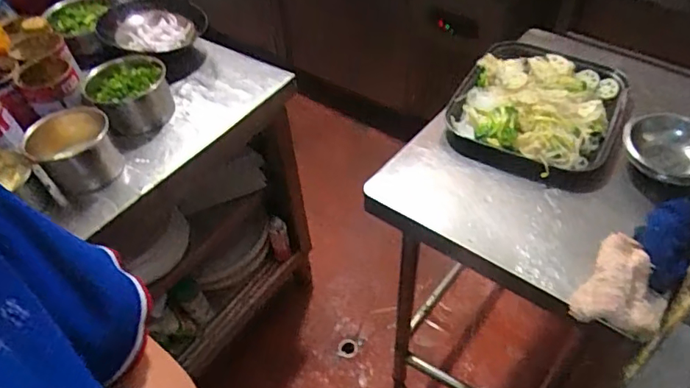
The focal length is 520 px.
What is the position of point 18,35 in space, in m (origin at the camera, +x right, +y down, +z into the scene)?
(-0.730, -0.354, 1.259)

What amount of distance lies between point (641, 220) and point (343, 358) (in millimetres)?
1019

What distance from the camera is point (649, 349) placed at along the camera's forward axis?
30.00 inches

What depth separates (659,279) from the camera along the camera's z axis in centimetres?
73.4

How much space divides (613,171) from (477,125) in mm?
259

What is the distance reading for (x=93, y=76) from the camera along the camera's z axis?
115.7cm

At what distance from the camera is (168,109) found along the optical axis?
117.9cm

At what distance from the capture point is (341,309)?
5.539 feet

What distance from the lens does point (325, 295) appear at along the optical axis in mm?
1742

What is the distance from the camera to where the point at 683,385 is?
73.7cm

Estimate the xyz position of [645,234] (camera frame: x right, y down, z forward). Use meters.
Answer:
(0.477, 0.064, 0.780)

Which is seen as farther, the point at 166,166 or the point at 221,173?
the point at 221,173

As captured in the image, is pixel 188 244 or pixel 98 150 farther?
pixel 188 244

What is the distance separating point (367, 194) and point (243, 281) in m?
0.778

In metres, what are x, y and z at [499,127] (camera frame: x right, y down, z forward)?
(0.292, -0.126, 0.964)

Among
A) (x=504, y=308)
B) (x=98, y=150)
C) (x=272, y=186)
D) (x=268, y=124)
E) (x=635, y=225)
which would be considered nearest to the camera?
(x=635, y=225)

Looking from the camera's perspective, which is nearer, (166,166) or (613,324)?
(613,324)

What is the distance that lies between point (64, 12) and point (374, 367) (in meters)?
1.311

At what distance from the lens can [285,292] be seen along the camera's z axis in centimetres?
165.9

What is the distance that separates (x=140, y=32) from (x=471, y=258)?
39.99 inches

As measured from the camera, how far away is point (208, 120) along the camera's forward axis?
3.878ft

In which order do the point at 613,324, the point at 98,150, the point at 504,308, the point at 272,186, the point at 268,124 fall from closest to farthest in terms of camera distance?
the point at 613,324 → the point at 98,150 → the point at 268,124 → the point at 272,186 → the point at 504,308

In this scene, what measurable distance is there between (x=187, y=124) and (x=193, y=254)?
404 mm
